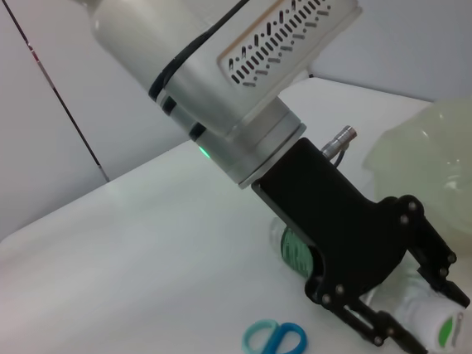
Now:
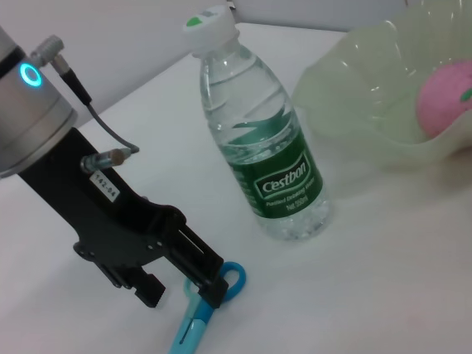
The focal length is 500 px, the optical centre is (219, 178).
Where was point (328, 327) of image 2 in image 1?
out of view
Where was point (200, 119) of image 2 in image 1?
hidden
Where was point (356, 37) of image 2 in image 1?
[439, 108]
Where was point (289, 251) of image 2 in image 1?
hidden
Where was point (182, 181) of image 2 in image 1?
[247, 229]
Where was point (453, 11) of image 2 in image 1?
out of view
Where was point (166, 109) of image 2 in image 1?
hidden
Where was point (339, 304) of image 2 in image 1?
out of view
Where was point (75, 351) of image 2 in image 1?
out of view
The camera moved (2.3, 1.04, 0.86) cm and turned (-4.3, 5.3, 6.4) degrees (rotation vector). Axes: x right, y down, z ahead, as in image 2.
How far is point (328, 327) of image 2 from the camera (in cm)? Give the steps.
Same point in image 1: out of view, so can't triangulate
Estimated depth ≈ 31.5 cm
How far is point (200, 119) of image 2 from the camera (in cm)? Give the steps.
Same point in image 1: hidden, so can't triangulate
Estimated depth ≈ 63.6 cm
